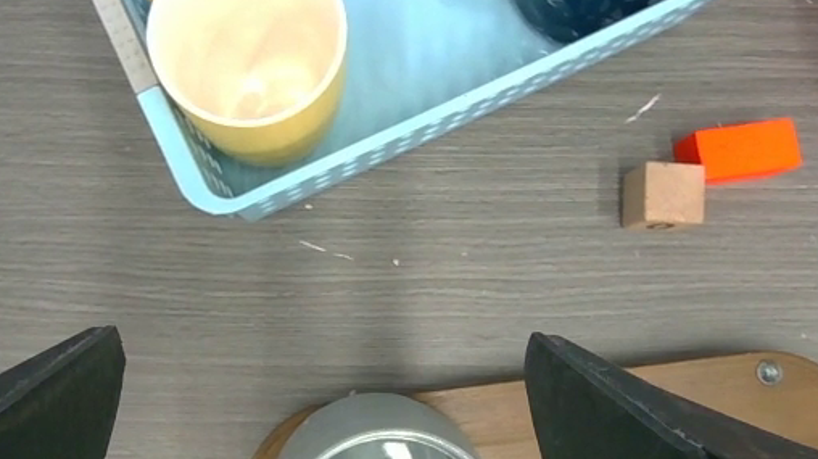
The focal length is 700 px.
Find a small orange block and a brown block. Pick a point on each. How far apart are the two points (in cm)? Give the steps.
Small orange block: at (747, 150), depth: about 35.1 cm
Brown block: at (662, 186), depth: about 34.5 cm
Gap across the image: about 5.0 cm
Depth gap = 35.1 - 34.5 = 0.6 cm
Distance = sqrt(gap across the image^2 + depth gap^2) = sqrt(5.0^2 + 0.6^2) = 5.0 cm
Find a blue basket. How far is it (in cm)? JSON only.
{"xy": [450, 57], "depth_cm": 38.1}
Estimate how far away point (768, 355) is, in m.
0.340
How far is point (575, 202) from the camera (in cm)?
37.5
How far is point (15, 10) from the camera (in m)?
0.391
